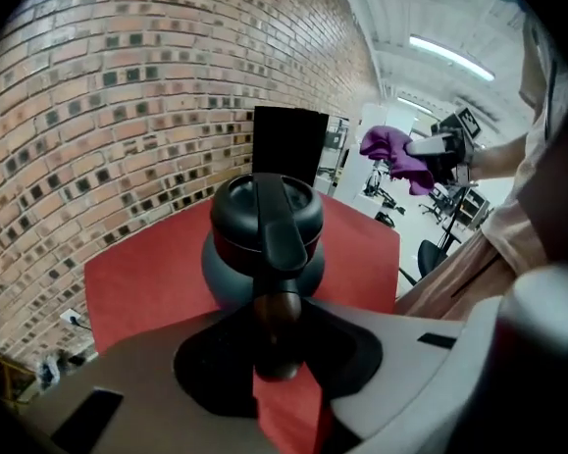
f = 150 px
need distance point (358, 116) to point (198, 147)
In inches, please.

122.9 inches

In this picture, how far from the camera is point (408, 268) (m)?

1.343 metres

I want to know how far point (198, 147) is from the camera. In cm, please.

52.9 centimetres

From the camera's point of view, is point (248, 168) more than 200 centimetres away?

no

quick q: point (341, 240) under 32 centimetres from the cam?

no

